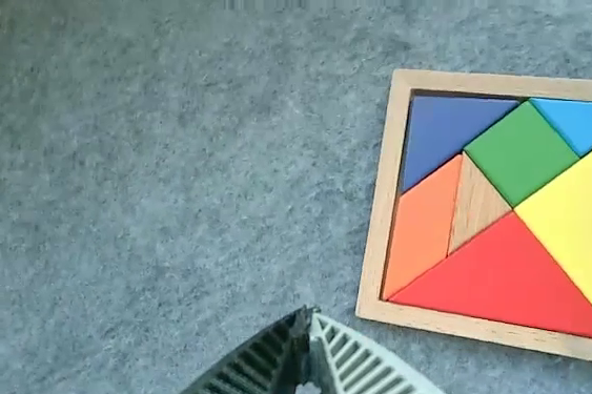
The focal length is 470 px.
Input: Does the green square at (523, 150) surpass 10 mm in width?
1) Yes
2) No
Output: 1
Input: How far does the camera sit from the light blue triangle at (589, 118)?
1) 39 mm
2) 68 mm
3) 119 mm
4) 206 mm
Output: 4
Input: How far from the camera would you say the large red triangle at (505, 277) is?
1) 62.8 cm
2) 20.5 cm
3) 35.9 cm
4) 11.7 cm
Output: 2
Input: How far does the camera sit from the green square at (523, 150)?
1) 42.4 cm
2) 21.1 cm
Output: 2
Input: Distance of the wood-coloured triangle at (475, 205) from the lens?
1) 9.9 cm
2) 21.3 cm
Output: 2
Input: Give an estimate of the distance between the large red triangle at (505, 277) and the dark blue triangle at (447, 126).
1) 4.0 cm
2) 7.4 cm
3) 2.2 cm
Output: 2
